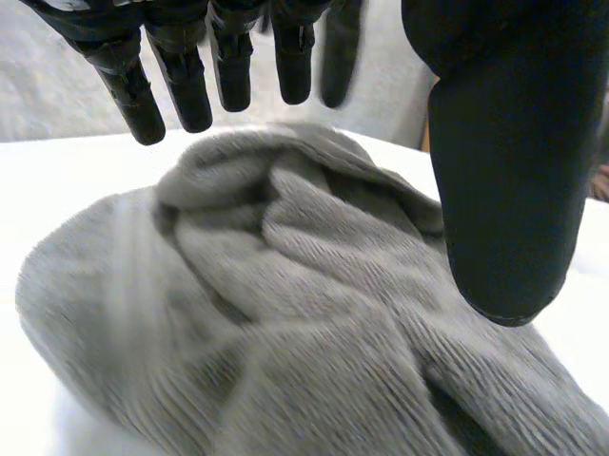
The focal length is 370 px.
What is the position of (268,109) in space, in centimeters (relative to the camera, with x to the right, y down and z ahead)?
(-8.9, -29.7, 91.0)

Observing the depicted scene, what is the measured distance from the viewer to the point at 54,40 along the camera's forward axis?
1.959 ft

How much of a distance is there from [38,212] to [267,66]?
1.973 feet

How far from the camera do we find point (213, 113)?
825 millimetres

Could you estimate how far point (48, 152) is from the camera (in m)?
0.592

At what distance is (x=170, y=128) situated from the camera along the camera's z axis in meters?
0.773

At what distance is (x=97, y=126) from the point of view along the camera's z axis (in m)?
0.683

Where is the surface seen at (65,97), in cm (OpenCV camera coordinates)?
(-41.2, -23.0, 63.4)

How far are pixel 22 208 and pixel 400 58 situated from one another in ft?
3.354

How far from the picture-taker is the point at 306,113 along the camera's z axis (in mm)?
986

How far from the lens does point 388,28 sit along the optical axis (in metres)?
1.022

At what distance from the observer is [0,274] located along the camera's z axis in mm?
330

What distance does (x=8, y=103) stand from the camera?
0.590 metres

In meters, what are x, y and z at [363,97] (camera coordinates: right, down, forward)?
(0.167, -0.389, 1.080)

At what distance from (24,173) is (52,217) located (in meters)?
0.152

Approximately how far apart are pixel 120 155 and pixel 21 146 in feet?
0.498

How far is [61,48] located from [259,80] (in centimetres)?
39.1
